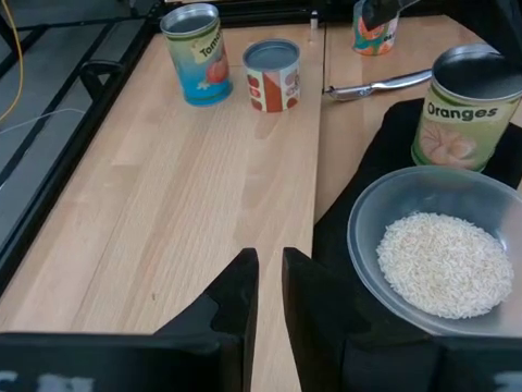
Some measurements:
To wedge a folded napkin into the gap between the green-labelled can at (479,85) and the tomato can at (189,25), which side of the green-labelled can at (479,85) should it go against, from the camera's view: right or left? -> left
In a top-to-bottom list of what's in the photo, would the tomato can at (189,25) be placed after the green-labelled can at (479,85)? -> no
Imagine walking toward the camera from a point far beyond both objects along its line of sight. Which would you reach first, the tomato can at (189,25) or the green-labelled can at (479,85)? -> the tomato can
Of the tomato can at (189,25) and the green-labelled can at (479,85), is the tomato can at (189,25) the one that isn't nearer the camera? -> yes
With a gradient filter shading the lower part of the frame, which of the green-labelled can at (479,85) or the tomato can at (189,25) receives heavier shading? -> the green-labelled can
